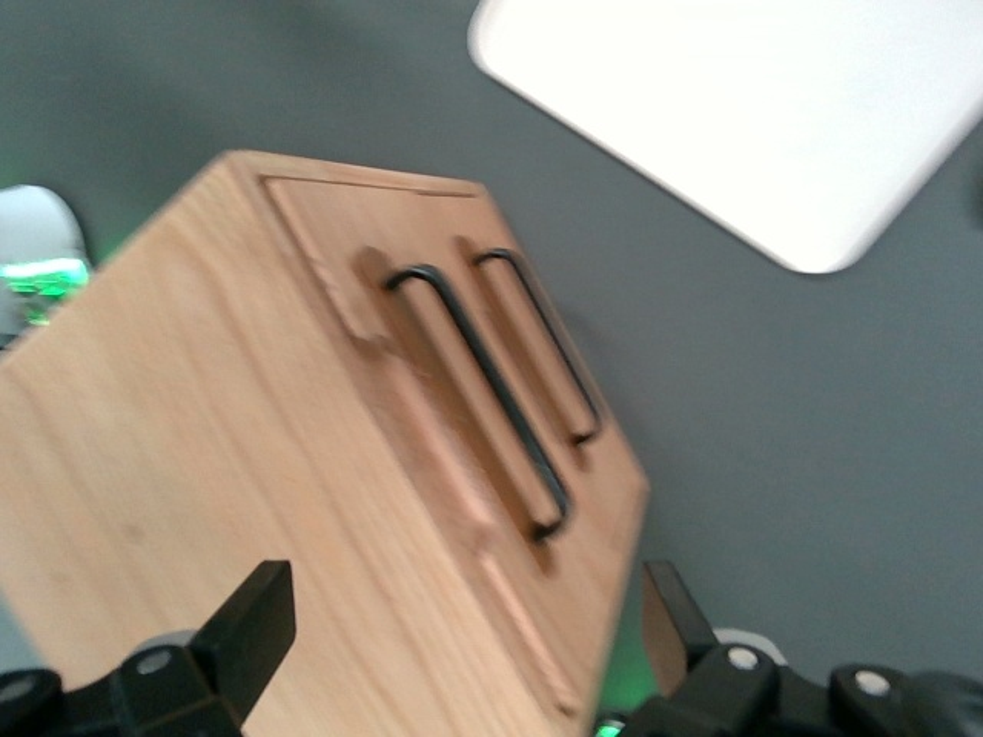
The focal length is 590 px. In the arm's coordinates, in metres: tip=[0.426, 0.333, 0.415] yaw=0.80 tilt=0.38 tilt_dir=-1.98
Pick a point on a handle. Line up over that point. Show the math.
Handle: pixel (424, 272)
Spot straight below the gripper: (652, 310)
Gap right in the image ≈ -0.089 m
Gap up in the image ≈ 0.061 m
Image right, in the arm's axes = (cos(yaw), sin(yaw)) = (cos(0.80), sin(0.80)) = (0.697, 0.717)
Image up, in the arm's axes = (-sin(yaw), cos(yaw)) = (-0.717, 0.697)
Move = gap right × image right + gap up × image up = -0.089 × (0.697, 0.717) + 0.061 × (-0.717, 0.697) = (-0.106, -0.021) m
New position = tip + move = (0.426, 0.333) + (-0.106, -0.021) = (0.320, 0.312) m
Distance to move = √((-0.106)² + (-0.021)²) = 0.108 m
Lined up to begin with (within 0.02 m)? 0.108 ≥ 0.02, so no
